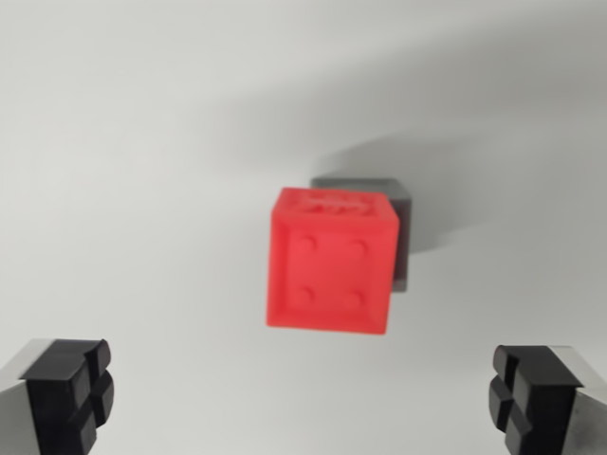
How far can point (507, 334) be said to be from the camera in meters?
0.334

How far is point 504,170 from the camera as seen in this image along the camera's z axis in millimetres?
301

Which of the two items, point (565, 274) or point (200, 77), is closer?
point (200, 77)

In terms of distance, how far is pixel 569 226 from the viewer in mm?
312

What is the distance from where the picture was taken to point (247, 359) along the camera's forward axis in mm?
339

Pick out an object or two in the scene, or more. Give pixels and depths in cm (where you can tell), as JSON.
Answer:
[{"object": "grey cube", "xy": [402, 216]}, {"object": "plain white worktop", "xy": [123, 172], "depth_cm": 30.1}]

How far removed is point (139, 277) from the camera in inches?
12.64

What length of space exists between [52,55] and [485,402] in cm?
36.3

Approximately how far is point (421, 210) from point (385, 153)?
0.147ft

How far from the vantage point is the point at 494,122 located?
0.293m

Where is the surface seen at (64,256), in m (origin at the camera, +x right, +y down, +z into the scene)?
(-0.162, 0.018, 0.316)

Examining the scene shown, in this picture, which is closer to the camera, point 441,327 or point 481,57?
point 481,57

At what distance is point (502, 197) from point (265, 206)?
0.495 ft

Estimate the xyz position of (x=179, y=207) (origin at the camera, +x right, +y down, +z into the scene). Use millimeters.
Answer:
(-84, -14, 308)

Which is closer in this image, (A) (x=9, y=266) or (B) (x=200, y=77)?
(B) (x=200, y=77)

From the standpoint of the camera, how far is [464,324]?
0.332 m

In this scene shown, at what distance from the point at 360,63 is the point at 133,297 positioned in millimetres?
211

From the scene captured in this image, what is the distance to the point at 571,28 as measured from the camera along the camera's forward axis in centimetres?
27.8
